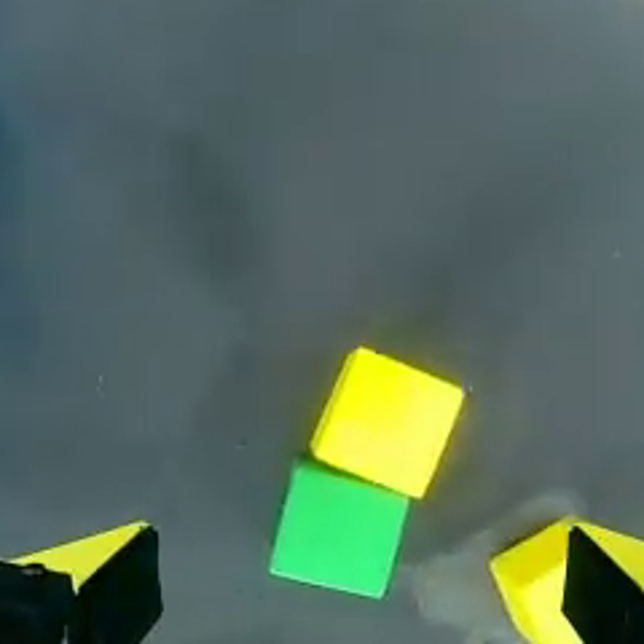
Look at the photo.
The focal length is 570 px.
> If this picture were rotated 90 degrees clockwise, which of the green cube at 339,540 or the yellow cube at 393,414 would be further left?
the green cube
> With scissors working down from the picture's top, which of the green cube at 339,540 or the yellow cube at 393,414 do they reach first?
the yellow cube
